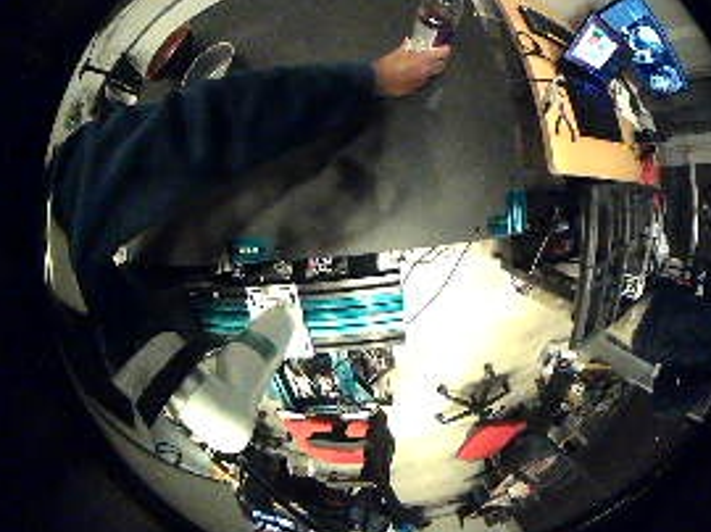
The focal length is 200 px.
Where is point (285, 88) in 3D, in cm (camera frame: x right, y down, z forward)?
(-8.2, -17.1, 15.1)

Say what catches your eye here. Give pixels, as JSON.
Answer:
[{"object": "grey table", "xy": [306, 46]}, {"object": "clear bottle", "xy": [441, 3]}, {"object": "wooden desk", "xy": [588, 156]}]

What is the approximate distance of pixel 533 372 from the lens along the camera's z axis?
4.318 ft

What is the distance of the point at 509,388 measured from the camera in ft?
4.105

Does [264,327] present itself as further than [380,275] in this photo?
No

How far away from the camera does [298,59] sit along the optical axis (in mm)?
265

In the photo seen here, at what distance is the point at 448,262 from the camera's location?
1.058 m

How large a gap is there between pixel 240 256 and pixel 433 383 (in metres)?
1.491

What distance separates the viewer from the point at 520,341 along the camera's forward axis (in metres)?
1.223

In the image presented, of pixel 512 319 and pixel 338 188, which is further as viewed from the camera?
pixel 512 319

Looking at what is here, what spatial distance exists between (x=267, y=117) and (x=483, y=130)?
364 mm

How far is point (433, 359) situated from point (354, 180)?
4.390ft

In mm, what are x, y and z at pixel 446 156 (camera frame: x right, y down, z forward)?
(155, -188, 290)

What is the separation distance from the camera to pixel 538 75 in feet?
0.680

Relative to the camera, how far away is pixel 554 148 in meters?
0.261

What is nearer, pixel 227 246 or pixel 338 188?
pixel 338 188

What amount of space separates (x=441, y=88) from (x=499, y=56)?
0.864 meters

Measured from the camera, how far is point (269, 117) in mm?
156
